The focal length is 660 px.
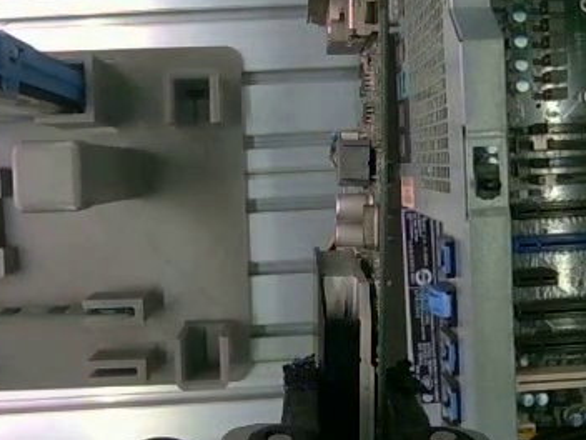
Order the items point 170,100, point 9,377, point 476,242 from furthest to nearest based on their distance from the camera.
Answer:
point 9,377
point 170,100
point 476,242

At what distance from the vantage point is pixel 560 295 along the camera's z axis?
39.8 cm

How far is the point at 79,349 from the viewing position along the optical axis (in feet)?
1.36

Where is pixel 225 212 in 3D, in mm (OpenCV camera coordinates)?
(-42, -5, 410)

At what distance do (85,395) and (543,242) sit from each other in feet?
0.99

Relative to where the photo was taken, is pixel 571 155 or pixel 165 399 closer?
pixel 571 155

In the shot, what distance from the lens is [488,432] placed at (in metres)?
0.25

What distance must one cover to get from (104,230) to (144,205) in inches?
1.15

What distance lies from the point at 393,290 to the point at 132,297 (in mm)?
157

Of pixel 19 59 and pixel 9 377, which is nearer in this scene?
pixel 19 59

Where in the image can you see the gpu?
(345, 330)

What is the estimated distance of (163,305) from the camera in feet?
1.36

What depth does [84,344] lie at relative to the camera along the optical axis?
41.3 cm

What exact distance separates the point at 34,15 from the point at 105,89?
0.07 metres

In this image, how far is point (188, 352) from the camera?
388 millimetres

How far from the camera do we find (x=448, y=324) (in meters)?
0.28

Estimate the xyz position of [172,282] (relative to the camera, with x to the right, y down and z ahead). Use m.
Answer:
(-0.075, 0.038, 0.414)

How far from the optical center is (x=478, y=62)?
9.42 inches
